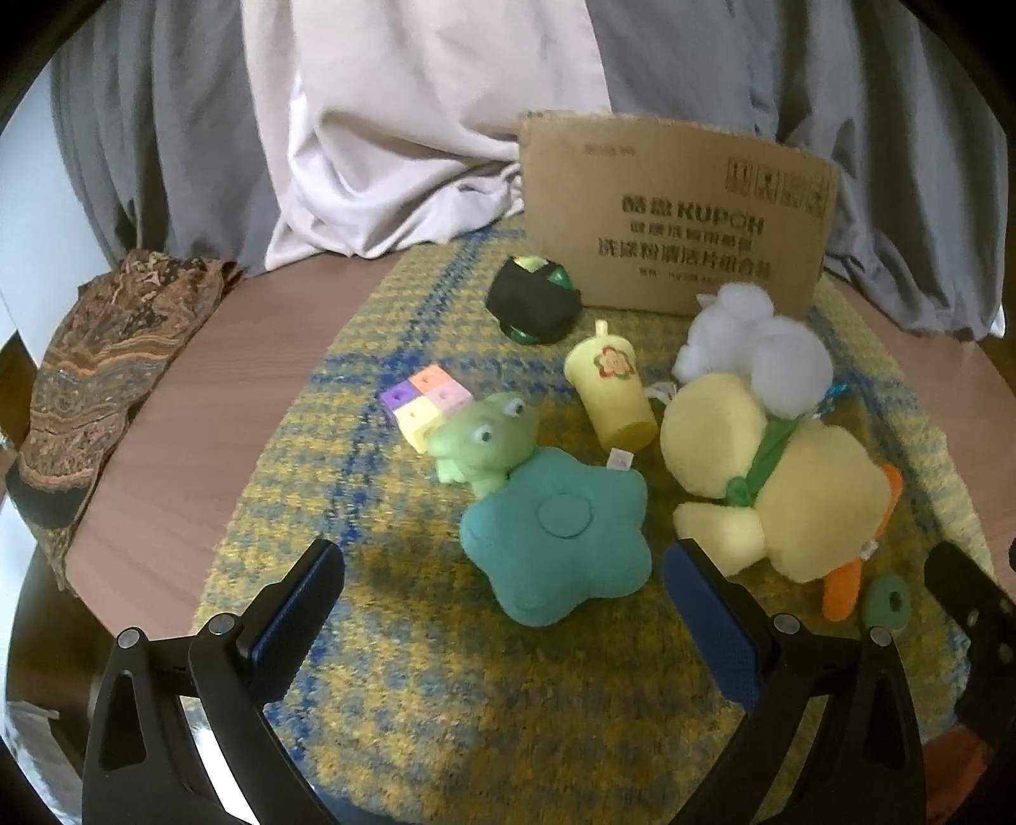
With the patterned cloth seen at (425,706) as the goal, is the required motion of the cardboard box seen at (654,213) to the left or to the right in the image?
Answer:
left
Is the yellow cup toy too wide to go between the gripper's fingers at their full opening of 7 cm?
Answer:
no
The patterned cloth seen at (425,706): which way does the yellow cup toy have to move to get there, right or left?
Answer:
left
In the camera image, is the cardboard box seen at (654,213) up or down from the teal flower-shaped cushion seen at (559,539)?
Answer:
up
